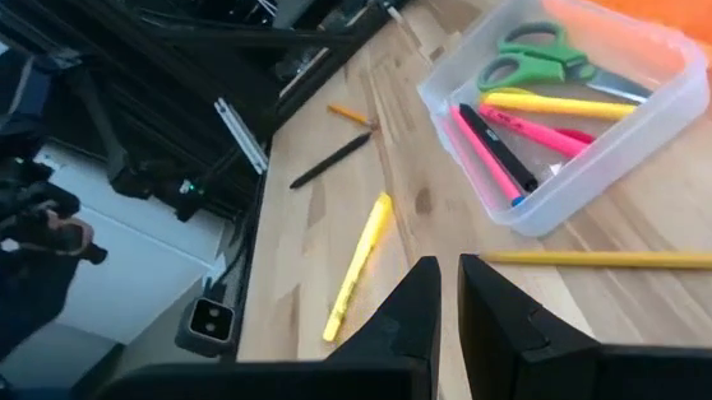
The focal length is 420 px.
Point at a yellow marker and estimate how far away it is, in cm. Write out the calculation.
Position in the image: (379, 214)
Endpoints: (327, 341), (387, 195)
Apparent span = √((387 − 327)² + (341 − 195)²) = 158 px
Physical span ≈ 13.4 cm
Depth = focal length × physical span ÷ apparent span = 420 × 13.4 ÷ 158 = 35.6 cm
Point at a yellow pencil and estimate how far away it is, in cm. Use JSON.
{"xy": [692, 261], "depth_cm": 18.2}
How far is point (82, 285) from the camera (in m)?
3.003
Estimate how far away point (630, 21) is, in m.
0.239
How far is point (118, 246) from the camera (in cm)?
290.2
